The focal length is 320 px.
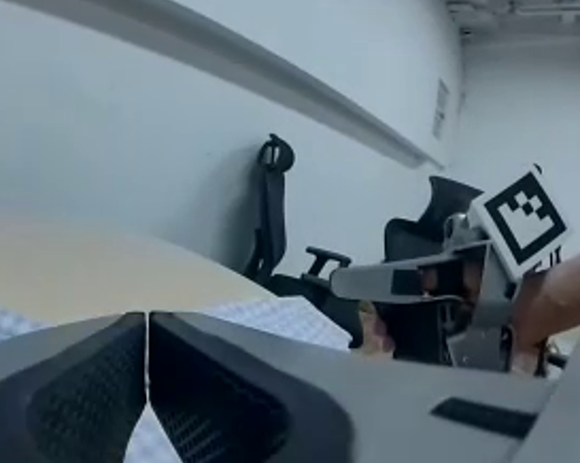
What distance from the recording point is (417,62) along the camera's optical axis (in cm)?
257.6

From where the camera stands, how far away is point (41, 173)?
818 millimetres

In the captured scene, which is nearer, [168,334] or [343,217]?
[168,334]

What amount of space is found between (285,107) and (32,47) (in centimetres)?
126.3

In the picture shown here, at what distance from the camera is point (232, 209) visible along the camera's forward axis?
5.196 ft

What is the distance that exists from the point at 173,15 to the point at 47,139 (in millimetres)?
668

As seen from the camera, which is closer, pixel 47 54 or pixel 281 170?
pixel 47 54

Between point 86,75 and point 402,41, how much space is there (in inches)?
90.91

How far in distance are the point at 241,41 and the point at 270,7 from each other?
0.22 metres

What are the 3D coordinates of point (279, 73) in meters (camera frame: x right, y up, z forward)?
(-0.011, 0.784, 1.547)

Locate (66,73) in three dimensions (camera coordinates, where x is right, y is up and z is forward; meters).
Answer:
(-0.684, 0.503, 0.768)

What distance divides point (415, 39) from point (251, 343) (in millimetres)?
3025

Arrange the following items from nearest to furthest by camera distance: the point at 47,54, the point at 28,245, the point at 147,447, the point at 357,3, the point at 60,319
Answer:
the point at 147,447, the point at 60,319, the point at 28,245, the point at 47,54, the point at 357,3

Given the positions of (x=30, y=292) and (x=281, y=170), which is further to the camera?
(x=281, y=170)

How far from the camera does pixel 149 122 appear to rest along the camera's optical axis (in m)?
1.08

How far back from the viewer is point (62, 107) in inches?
31.41

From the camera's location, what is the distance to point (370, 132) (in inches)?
97.86

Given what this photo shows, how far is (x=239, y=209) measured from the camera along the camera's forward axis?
63.72 inches

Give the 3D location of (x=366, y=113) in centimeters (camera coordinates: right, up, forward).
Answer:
(52.5, 73.0, 211.6)

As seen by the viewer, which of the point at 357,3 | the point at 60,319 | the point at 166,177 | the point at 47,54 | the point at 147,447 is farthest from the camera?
the point at 357,3

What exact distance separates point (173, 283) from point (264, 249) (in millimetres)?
829

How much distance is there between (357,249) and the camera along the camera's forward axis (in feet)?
9.59

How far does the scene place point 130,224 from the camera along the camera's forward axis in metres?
1.17
